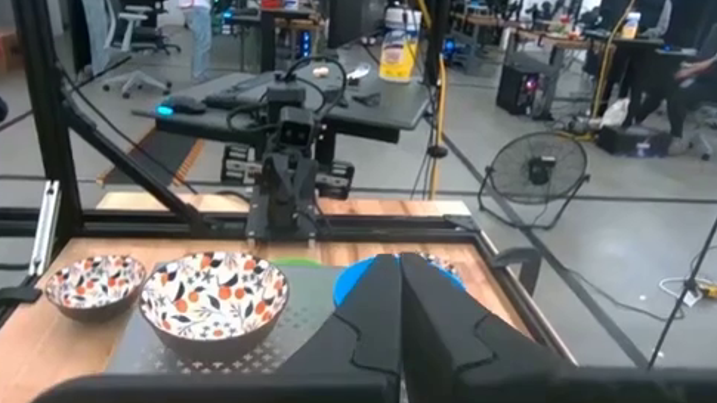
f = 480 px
What's the straight distance from pixel (151, 86) over to the pedestal fan near (541, 161) (feet)?

11.8

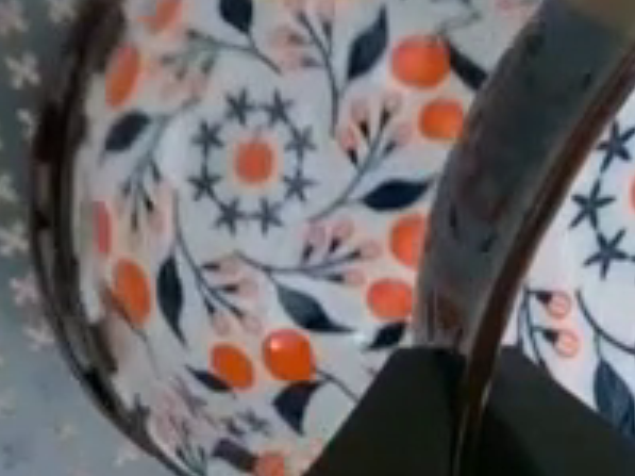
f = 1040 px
What's the straight distance from pixel (566, 39) over to pixel (122, 222) (feet)?

0.3

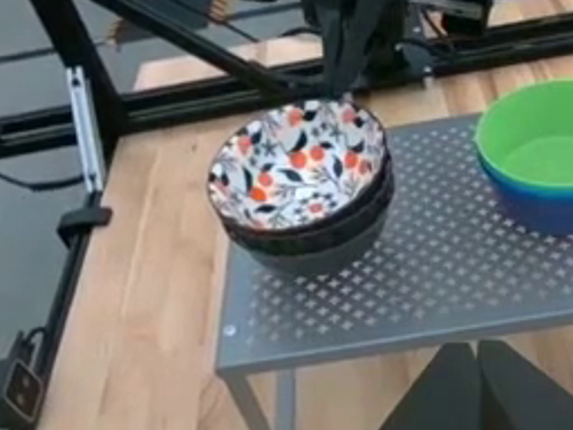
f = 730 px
What's the straight distance from pixel (256, 180) over to the bright blue bowl near (558, 198) (feet)?

0.6

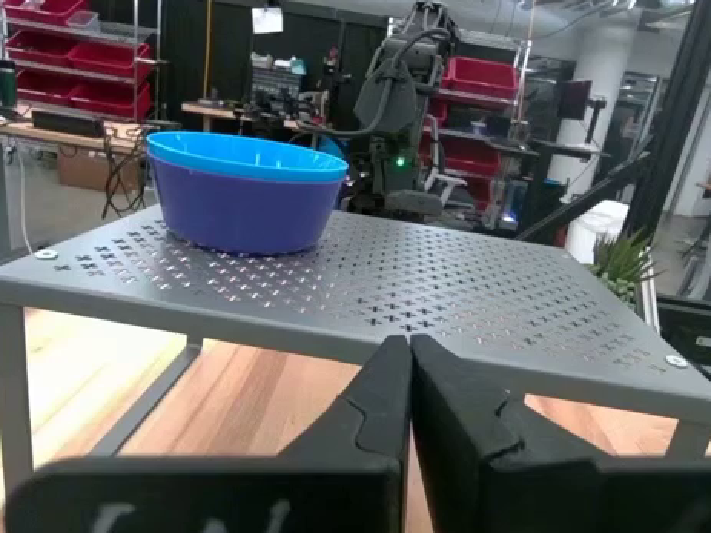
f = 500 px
What's the straight distance from pixel (625, 119) over to pixel (552, 295) (feet)?

14.5

